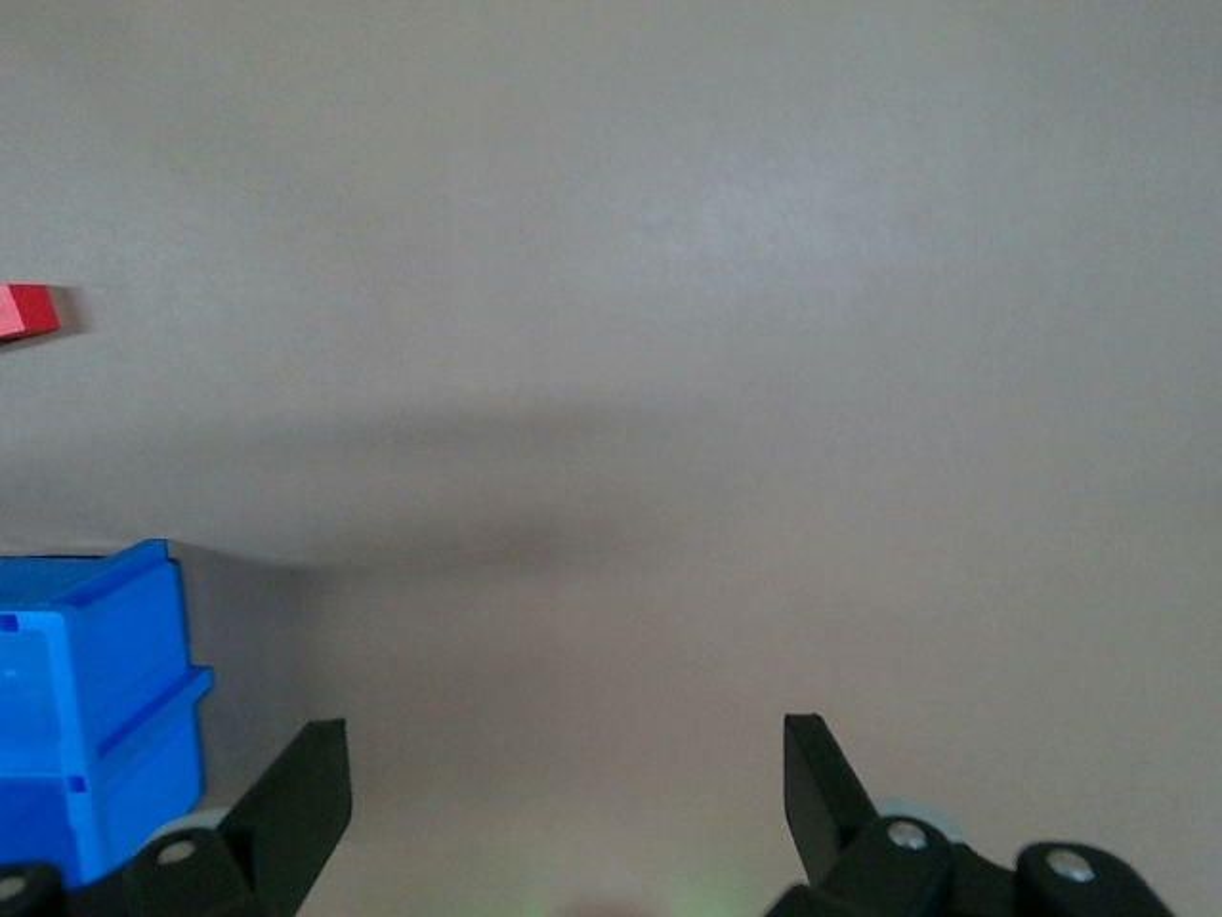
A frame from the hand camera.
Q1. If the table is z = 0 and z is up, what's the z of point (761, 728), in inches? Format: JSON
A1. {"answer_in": 0.0}

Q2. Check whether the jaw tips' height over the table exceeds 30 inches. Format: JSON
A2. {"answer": false}

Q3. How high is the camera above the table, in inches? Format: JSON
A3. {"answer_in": 22.5}

